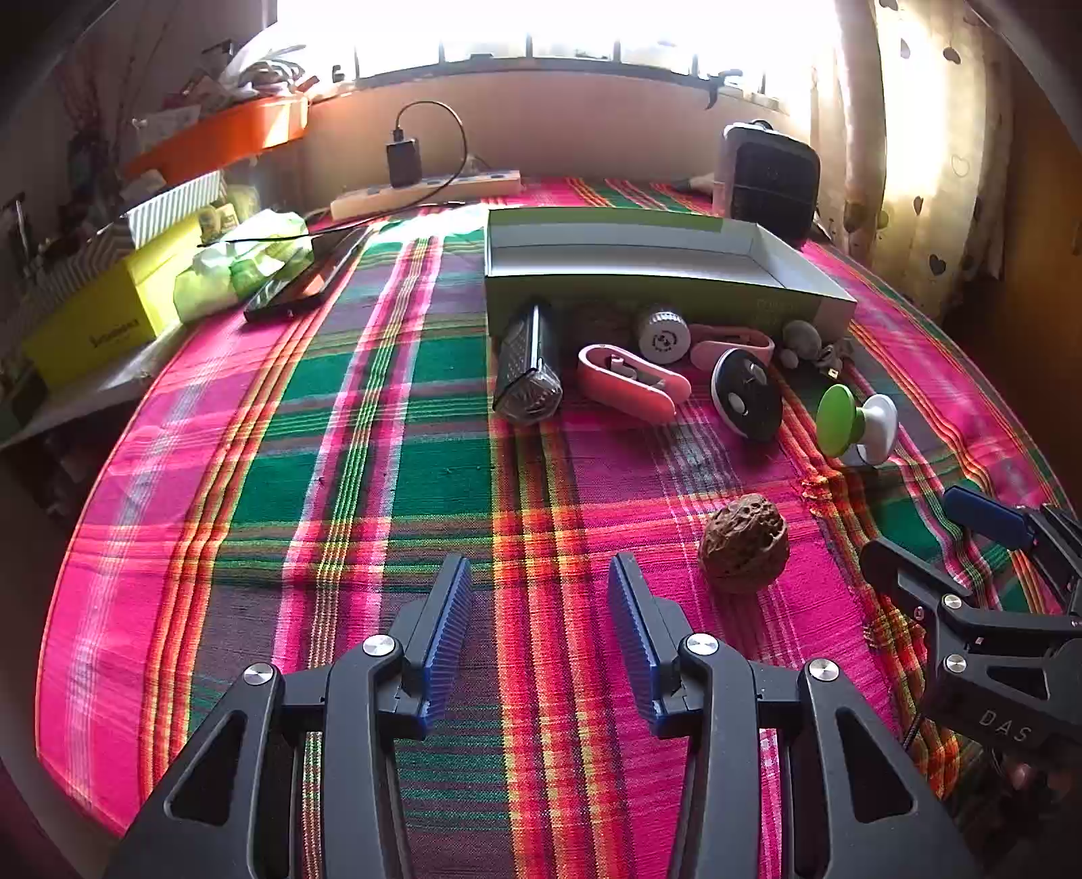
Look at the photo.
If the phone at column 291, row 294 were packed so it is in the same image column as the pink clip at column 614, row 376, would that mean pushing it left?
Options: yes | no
no
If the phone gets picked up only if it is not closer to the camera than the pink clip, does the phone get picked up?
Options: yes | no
yes
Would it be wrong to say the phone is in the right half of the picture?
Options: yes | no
yes
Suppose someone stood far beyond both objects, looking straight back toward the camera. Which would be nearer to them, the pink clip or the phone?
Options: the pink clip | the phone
the phone
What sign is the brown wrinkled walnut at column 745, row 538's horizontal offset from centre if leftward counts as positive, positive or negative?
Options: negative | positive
negative
